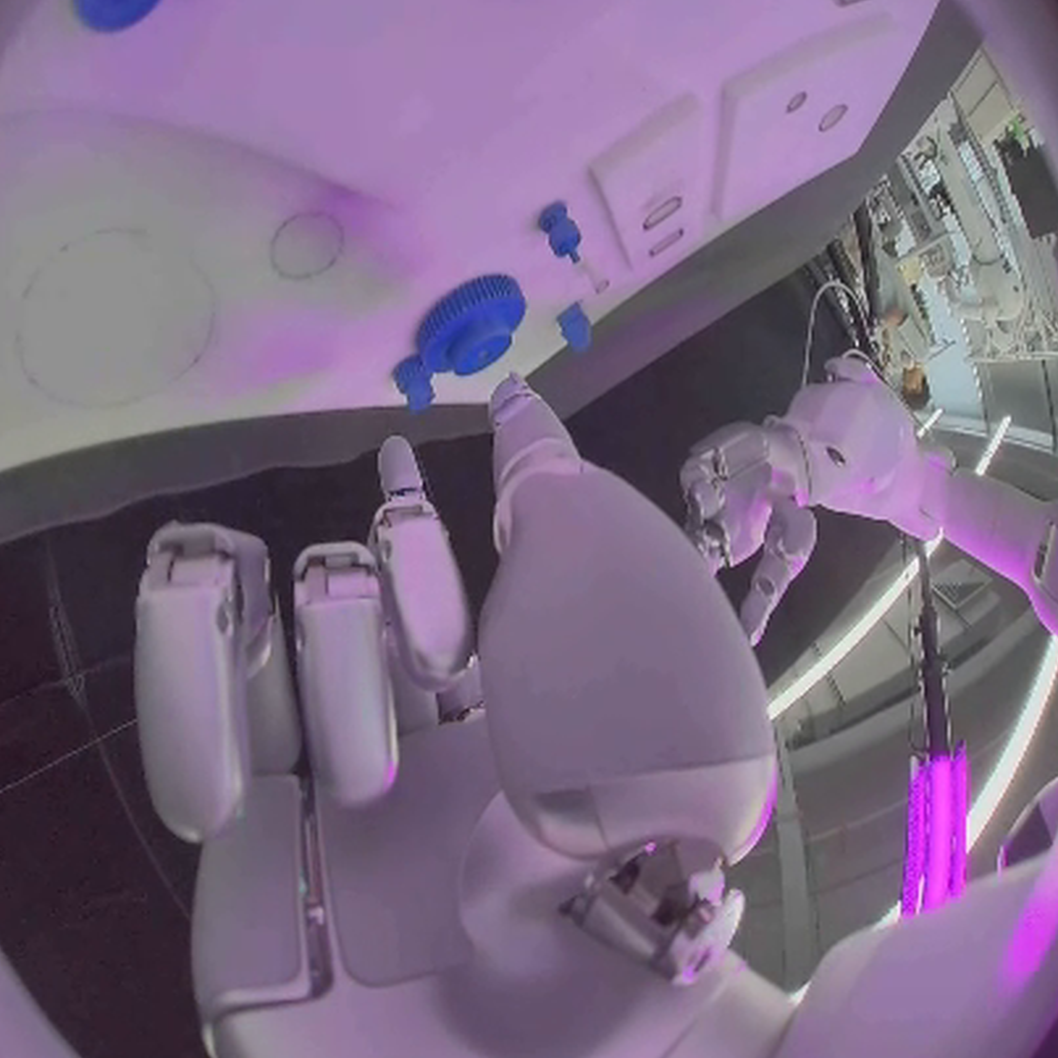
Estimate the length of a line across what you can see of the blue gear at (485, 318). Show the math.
Real size ≈ 5.6 cm
Opposite edges: (423, 359), (522, 294)
Apparent size = √((522 - 423)² + (359 - 294)²) = 118 px
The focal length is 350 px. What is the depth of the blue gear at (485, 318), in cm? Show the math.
Depth = focal length · real size / apparent size = 350 · 5.6 / 118 = 16.6 cm
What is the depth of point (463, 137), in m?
0.07
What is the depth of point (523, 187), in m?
0.11
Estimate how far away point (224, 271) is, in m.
0.07
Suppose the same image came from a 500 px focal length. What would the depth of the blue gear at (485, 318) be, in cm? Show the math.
Depth = focal length · real size / apparent size = 500 · 5.6 / 118 = 23.7 cm
